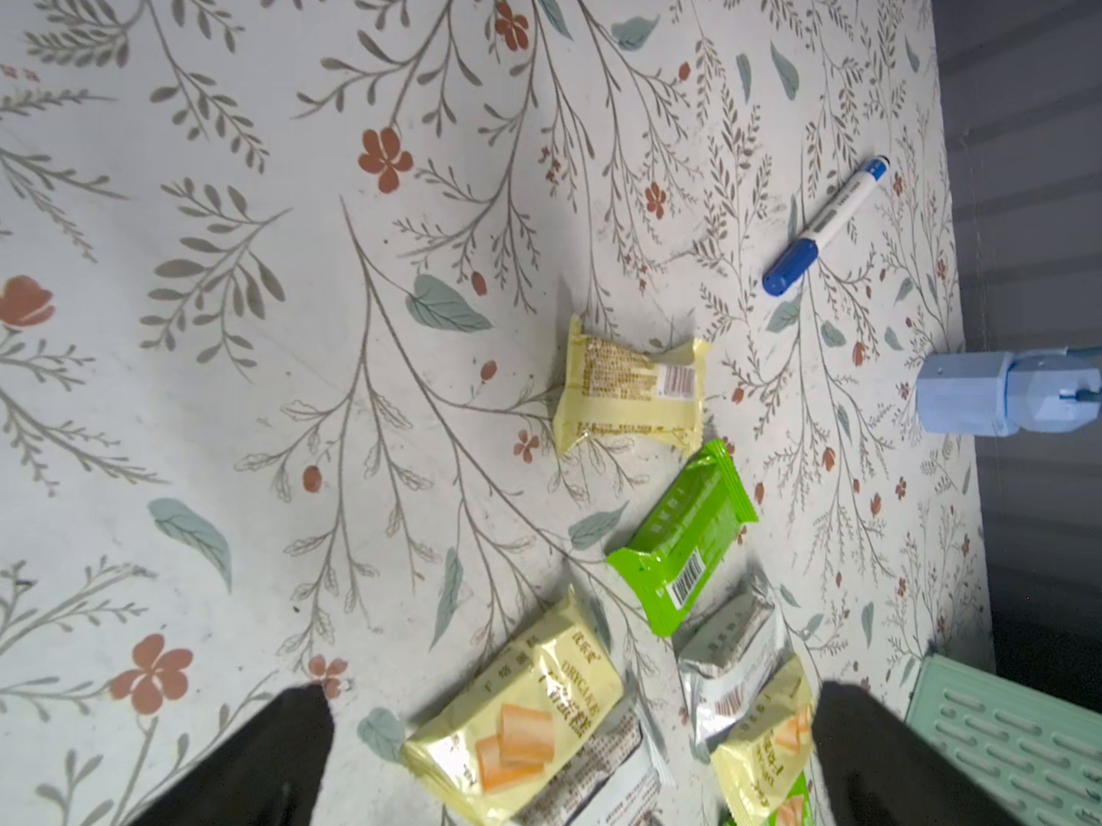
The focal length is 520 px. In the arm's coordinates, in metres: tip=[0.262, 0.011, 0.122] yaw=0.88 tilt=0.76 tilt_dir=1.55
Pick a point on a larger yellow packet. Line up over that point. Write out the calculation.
Larger yellow packet: pixel (506, 734)
Where the gripper would land: (382, 566)
Gap right in the image: about 0.039 m
Gap up in the image: about -0.061 m
Image right, in the arm's axes = (cos(yaw), sin(yaw)) = (cos(0.88), sin(0.88)) = (0.637, 0.771)
Image up, in the arm's axes = (-sin(yaw), cos(yaw)) = (-0.771, 0.637)
Move = gap right * image right + gap up * image up = 0.039 * (0.637, 0.771) + (-0.061) * (-0.771, 0.637) = (0.072, -0.009) m
Target = tip + move = (0.262, 0.011) + (0.072, -0.009) = (0.334, 0.002) m
Length of the move = sqrt(0.072^2 + (-0.009)^2) = 0.073 m
Lined up before moving (within 0.02 m)? 0.073 >= 0.02, so no
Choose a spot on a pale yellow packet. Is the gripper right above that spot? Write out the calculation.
Pale yellow packet: pixel (629, 392)
Where the gripper would land: (382, 566)
Gap right in the image: about 0.094 m
Gap up in the image: about 0.058 m
Image right, in the arm's axes = (cos(yaw), sin(yaw)) = (cos(0.88), sin(0.88)) = (0.637, 0.771)
Image up, in the arm's axes = (-sin(yaw), cos(yaw)) = (-0.771, 0.637)
Move = gap right * image right + gap up * image up = 0.094 * (0.637, 0.771) + 0.058 * (-0.771, 0.637) = (0.015, 0.109) m
Target = tip + move = (0.262, 0.011) + (0.015, 0.109) = (0.277, 0.120) m
Length of the move = sqrt(0.015^2 + 0.109^2) = 0.110 m
Lined up (within 0.02 m)? 0.110 >= 0.02, so no
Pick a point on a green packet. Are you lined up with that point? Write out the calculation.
Green packet: pixel (681, 542)
Where the gripper would land: (382, 566)
Gap right in the image: about 0.131 m
Gap up in the image: about -0.008 m (measured in the arm's xy plane; from this camera angle, the point appears above the landing spot)
Image right, in the arm's axes = (cos(yaw), sin(yaw)) = (cos(0.88), sin(0.88)) = (0.637, 0.771)
Image up, in the arm's axes = (-sin(yaw), cos(yaw)) = (-0.771, 0.637)
Move = gap right * image right + gap up * image up = 0.131 * (0.637, 0.771) + (-0.008) * (-0.771, 0.637) = (0.090, 0.096) m
Target = tip + move = (0.262, 0.011) + (0.090, 0.096) = (0.352, 0.107) m
Length of the move = sqrt(0.090^2 + 0.096^2) = 0.132 m
Lined up (within 0.02 m)? 0.132 >= 0.02, so no
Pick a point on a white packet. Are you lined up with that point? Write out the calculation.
White packet: pixel (737, 648)
Where the gripper would land: (382, 566)
Gap right in the image: about 0.164 m
Gap up in the image: about -0.060 m
Image right, in the arm's axes = (cos(yaw), sin(yaw)) = (cos(0.88), sin(0.88)) = (0.637, 0.771)
Image up, in the arm's axes = (-sin(yaw), cos(yaw)) = (-0.771, 0.637)
Move = gap right * image right + gap up * image up = 0.164 * (0.637, 0.771) + (-0.060) * (-0.771, 0.637) = (0.151, 0.088) m
Target = tip + move = (0.262, 0.011) + (0.151, 0.088) = (0.413, 0.099) m
Length of the move = sqrt(0.151^2 + 0.088^2) = 0.175 m
Lined up (within 0.02 m)? 0.175 >= 0.02, so no
